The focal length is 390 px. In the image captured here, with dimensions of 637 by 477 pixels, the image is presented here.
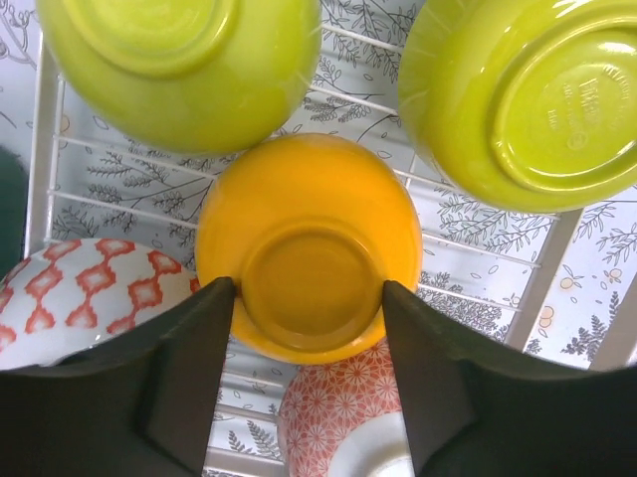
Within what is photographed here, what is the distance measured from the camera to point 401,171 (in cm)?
23.7

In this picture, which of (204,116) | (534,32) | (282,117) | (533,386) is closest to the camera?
(533,386)

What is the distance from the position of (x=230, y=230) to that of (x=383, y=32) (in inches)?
5.92

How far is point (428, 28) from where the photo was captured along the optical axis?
0.140m

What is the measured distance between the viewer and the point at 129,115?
143 mm

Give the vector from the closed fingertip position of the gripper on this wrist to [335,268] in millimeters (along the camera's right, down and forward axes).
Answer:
(10, -9, -14)

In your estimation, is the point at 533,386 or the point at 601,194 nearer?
the point at 533,386

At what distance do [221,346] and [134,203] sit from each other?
14.1 centimetres

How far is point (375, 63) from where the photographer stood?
0.722 feet

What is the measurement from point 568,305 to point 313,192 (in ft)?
0.739

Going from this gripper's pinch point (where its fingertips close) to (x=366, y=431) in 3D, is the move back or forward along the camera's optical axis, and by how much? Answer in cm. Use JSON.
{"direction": "forward", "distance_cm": 2.4}

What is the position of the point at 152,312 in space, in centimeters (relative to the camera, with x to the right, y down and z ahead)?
(-6.7, 3.0, 16.5)

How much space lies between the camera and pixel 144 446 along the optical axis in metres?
0.074

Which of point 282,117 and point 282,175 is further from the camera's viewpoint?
point 282,117

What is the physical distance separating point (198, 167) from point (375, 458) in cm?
17.9

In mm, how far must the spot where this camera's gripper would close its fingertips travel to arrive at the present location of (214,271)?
37

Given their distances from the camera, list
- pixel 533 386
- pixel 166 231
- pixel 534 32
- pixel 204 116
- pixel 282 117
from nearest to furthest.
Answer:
pixel 533 386 < pixel 534 32 < pixel 204 116 < pixel 282 117 < pixel 166 231

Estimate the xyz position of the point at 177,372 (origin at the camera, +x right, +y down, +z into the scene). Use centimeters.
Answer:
(-3.1, 3.0, 9.0)

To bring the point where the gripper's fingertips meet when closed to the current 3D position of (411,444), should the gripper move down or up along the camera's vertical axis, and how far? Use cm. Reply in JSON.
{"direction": "down", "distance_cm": 3.8}

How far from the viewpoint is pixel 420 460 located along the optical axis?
99 mm

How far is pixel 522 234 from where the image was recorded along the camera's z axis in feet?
0.822

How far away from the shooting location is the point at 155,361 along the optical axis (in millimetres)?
79

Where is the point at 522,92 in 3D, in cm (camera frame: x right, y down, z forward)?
(6.8, -4.8, 12.5)

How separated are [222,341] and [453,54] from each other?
0.125 meters

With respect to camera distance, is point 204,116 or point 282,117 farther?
point 282,117

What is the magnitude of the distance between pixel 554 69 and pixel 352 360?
147 mm

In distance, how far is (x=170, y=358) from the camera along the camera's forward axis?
0.086 meters
